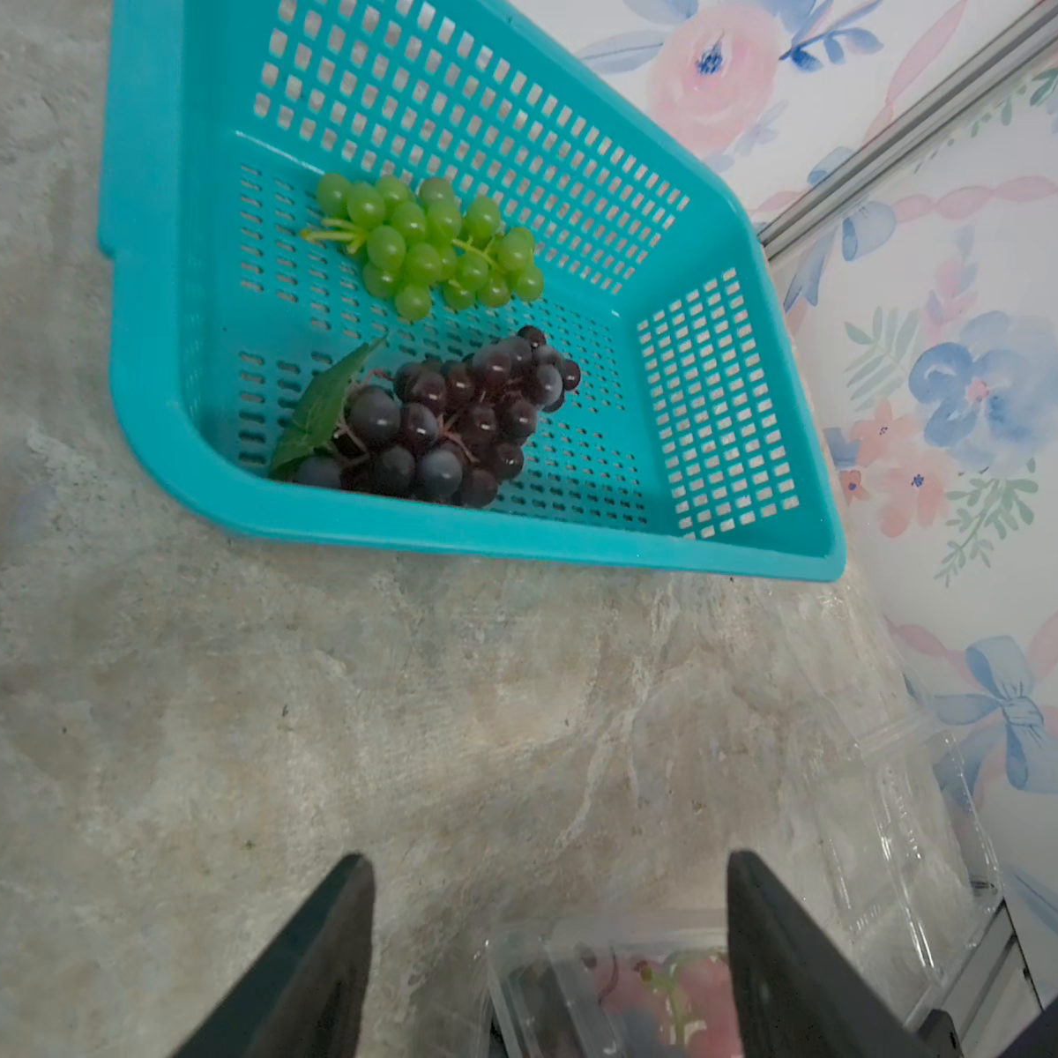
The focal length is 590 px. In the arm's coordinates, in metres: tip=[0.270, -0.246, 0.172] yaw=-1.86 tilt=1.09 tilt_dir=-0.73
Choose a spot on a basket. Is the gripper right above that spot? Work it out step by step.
Basket: pixel (142, 368)
Where the gripper would land: (265, 864)
Gap right in the image ≈ -0.075 m
Gap up in the image ≈ 0.094 m
Image right, in the arm's axes = (cos(yaw), sin(yaw)) = (cos(-1.86), sin(-1.86)) = (-0.285, -0.958)
Image up, in the arm's axes = (-sin(yaw), cos(yaw)) = (0.958, -0.285)
Move = gap right × image right + gap up × image up = -0.075 × (-0.285, -0.958) + 0.094 × (0.958, -0.285) = (0.111, 0.045) m
Goal = tip + move = (0.270, -0.246) + (0.111, 0.045) = (0.381, -0.201) m
Distance to move = √(0.111² + 0.045²) = 0.120 m
Lined up (within 0.02 m)? 0.120 ≥ 0.02, so no
